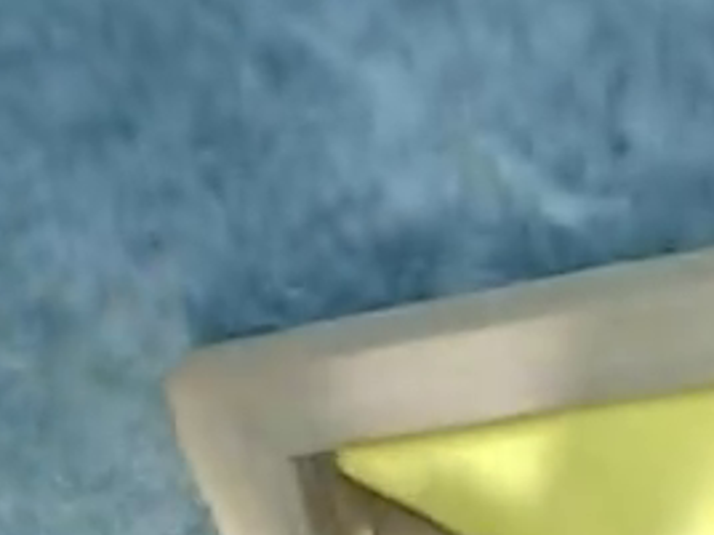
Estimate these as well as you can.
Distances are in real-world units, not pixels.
point (446, 475) to point (25, 435) dist	0.047 m.
point (25, 435) z-depth	0.130 m.
measured depth of point (107, 310)	0.122 m.
point (446, 475) depth from viewpoint	0.112 m.
